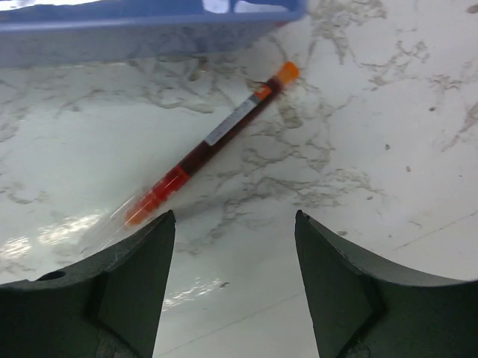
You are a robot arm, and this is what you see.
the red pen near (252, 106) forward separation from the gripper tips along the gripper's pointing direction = 4.5 cm
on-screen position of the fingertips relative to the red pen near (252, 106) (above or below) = below
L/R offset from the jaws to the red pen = right 1.0 cm
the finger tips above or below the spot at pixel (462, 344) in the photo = above
